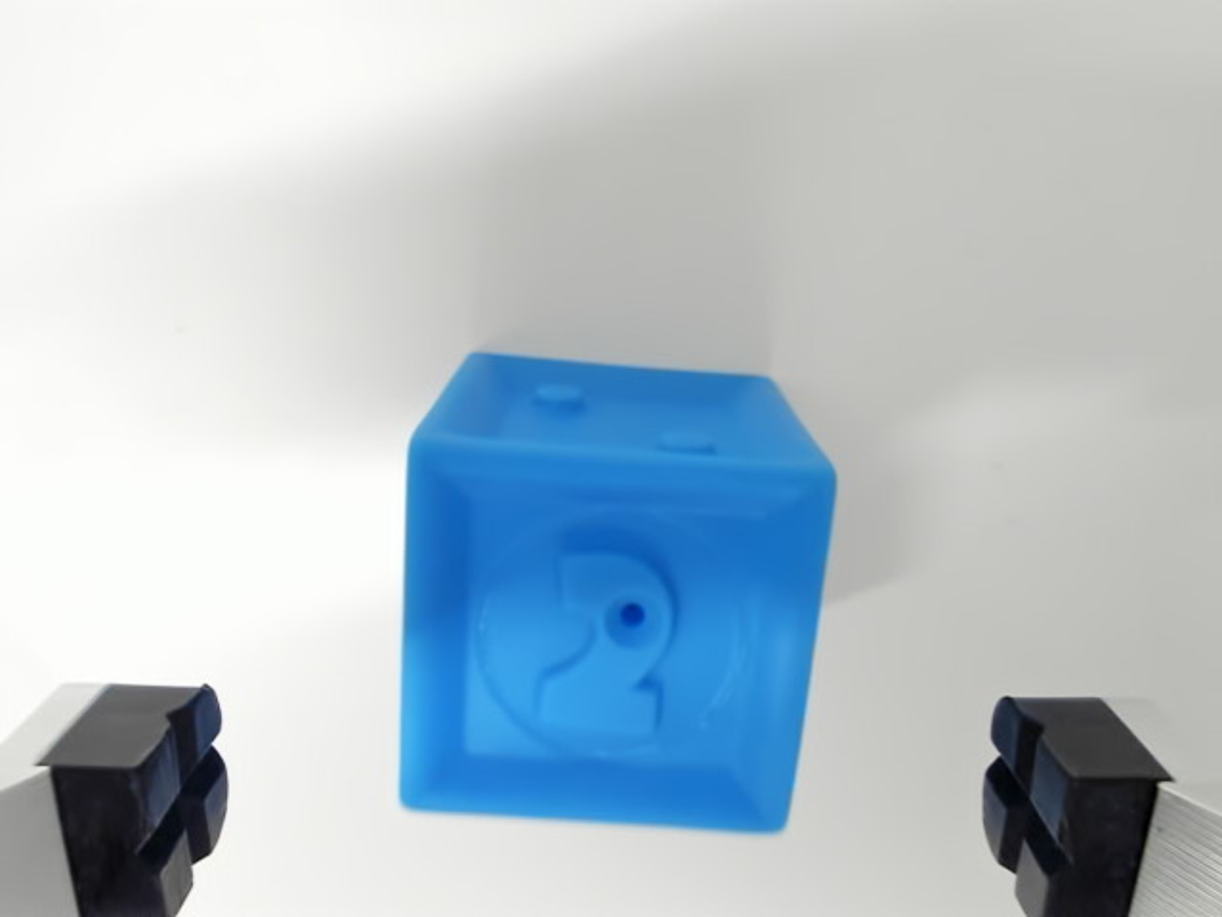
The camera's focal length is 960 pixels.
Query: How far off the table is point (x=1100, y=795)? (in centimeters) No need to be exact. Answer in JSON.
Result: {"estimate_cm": 9}
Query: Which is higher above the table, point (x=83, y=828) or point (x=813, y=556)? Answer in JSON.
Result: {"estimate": "point (x=83, y=828)"}
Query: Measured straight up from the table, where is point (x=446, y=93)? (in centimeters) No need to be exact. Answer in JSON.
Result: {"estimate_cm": 0}
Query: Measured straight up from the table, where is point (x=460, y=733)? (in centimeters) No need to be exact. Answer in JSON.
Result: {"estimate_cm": 5}
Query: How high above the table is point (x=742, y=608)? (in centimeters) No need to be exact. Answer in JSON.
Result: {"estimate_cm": 5}
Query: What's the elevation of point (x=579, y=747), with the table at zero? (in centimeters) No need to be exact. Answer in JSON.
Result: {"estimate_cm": 5}
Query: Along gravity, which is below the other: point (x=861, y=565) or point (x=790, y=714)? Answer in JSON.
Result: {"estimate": "point (x=861, y=565)"}
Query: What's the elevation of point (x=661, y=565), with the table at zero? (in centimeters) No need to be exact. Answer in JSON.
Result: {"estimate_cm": 5}
